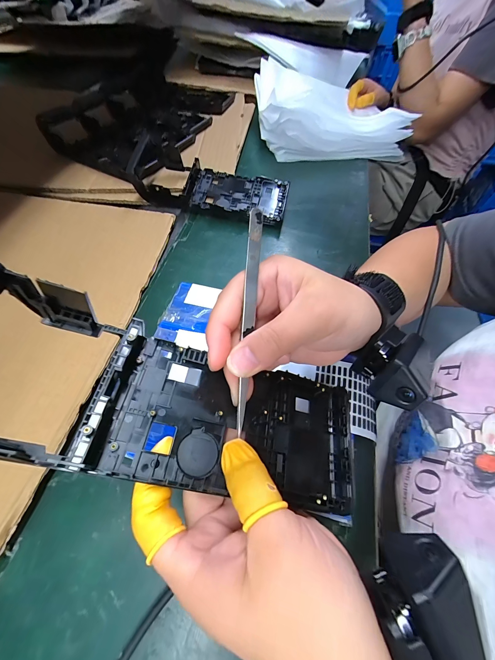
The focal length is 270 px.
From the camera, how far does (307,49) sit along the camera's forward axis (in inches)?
22.60

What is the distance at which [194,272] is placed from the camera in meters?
0.336

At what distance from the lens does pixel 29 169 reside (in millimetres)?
620

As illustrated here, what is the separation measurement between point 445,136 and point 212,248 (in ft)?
2.312

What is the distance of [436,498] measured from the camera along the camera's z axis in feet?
0.644

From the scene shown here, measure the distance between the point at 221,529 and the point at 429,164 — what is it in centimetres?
93.5

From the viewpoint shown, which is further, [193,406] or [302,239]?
[302,239]

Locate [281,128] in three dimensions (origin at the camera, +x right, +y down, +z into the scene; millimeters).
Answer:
(60, -355, 469)

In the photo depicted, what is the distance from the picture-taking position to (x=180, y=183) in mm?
424

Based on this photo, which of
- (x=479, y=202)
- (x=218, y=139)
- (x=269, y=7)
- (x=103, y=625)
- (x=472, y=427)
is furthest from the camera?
(x=479, y=202)

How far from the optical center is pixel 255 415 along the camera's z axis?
0.530 feet

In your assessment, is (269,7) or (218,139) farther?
(269,7)

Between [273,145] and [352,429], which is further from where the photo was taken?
[273,145]

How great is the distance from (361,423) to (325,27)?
2.549 feet

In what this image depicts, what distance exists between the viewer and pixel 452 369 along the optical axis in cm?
23.5

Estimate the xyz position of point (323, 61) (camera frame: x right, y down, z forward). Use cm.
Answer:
(16.0, -56.7, 56.2)

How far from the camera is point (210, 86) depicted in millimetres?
617

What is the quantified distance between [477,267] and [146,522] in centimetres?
32.2

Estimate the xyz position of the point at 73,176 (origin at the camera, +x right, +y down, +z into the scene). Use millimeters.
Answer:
(-300, -266, 460)

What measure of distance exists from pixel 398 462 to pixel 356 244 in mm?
277

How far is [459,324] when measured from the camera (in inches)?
12.32

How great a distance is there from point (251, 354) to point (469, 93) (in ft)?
2.539

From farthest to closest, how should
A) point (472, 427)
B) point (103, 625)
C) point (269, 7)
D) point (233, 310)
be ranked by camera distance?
point (269, 7)
point (472, 427)
point (103, 625)
point (233, 310)
